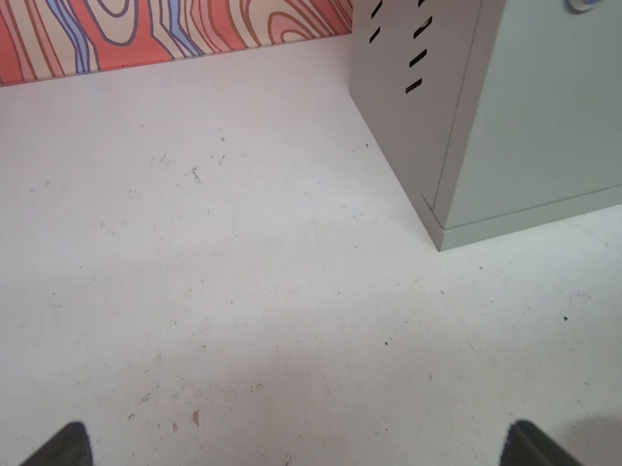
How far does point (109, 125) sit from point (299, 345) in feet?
1.006

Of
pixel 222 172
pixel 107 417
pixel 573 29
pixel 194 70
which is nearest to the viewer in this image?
pixel 573 29

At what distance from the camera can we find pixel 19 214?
36.1 centimetres

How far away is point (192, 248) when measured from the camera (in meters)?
0.330

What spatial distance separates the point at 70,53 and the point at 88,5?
0.213 ft

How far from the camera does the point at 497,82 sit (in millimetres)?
220

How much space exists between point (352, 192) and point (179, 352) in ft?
0.588

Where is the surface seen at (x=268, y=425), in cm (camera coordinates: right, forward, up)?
(-2.5, 25.0, -10.3)

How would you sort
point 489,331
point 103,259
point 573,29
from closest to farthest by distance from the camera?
point 573,29 → point 489,331 → point 103,259

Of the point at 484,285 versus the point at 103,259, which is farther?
the point at 103,259

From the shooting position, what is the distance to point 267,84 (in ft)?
1.537

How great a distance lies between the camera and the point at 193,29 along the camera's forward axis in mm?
527

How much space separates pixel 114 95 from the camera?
46.6 centimetres

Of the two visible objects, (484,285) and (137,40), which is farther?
(137,40)

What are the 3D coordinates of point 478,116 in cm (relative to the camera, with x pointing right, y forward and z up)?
(9.1, 23.3, 6.1)

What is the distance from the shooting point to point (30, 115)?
44.9 cm

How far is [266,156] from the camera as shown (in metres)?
0.392

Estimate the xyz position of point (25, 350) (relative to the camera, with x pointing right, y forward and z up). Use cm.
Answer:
(-19.2, 28.3, -7.3)

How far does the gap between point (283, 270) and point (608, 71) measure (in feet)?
0.753

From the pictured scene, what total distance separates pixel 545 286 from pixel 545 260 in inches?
0.87

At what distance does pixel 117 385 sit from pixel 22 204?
20.3 centimetres

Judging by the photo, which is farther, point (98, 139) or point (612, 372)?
point (98, 139)

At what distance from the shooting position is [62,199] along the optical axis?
369 mm
